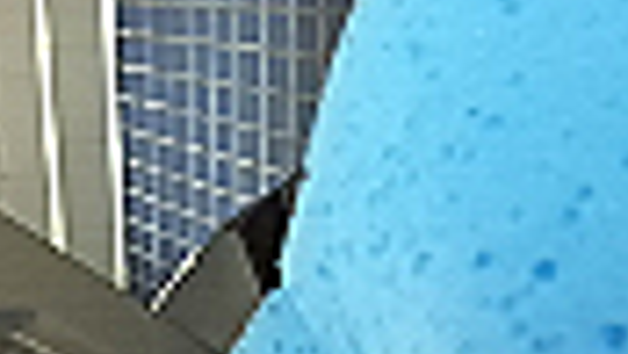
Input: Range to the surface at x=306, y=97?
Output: I'd estimate 0.806 meters.
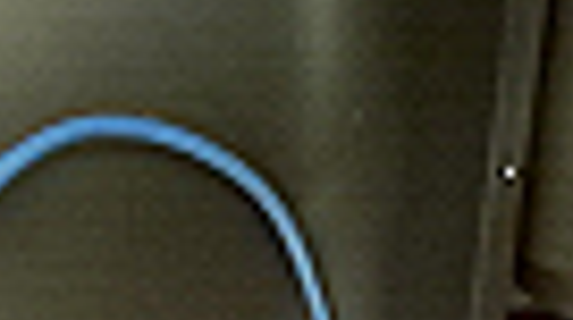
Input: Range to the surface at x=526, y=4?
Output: I'd estimate 0.158 meters.
